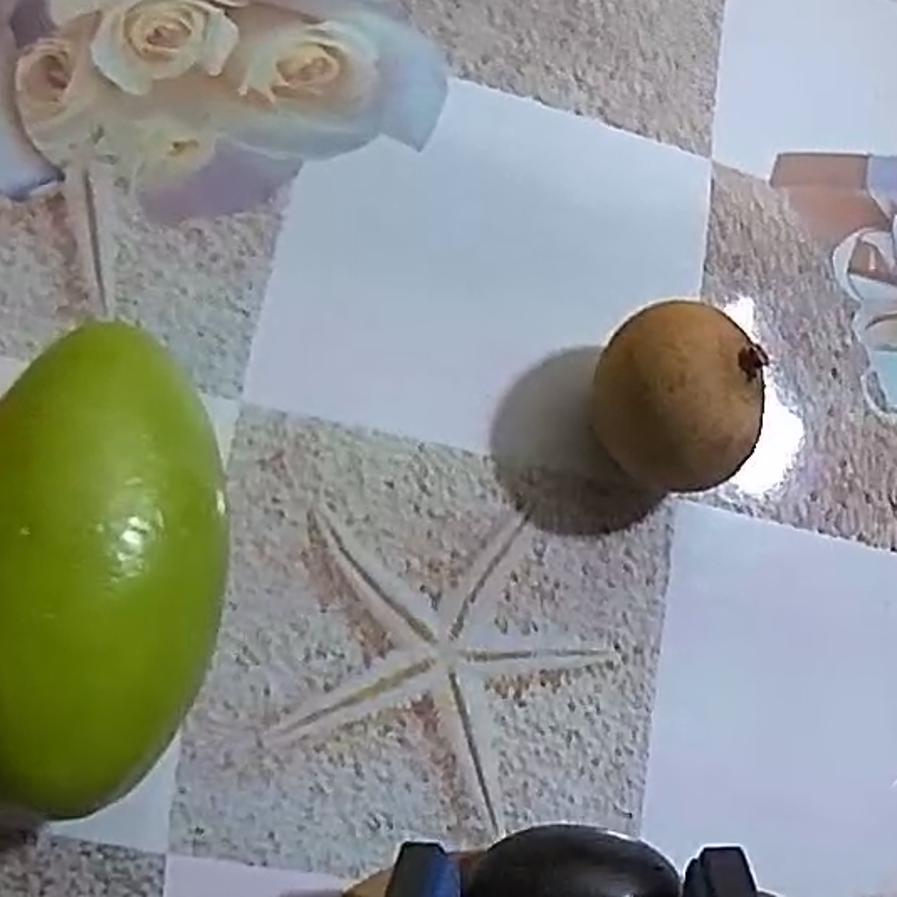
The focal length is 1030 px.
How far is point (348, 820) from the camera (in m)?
0.133
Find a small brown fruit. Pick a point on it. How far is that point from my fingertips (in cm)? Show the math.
Where the fingertips would meet: pixel (555, 869), depth ~ 13.1 cm
Small brown fruit: pixel (676, 400), depth ~ 13.2 cm
Forward = object depth - fingertip depth = 13.2 - 13.1 = 0.1 cm
Right of the fingertips ~ 1.6 cm
Down from the fingertips ~ -6.1 cm
Distance = sqrt(forward**2 + right**2 + down**2) = sqrt(0.1**2 + 1.6**2 + (-6.1)**2) = 6.3 cm
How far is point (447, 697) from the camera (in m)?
0.140
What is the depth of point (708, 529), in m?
0.156
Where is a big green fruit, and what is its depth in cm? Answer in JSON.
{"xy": [69, 560], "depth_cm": 9.4}
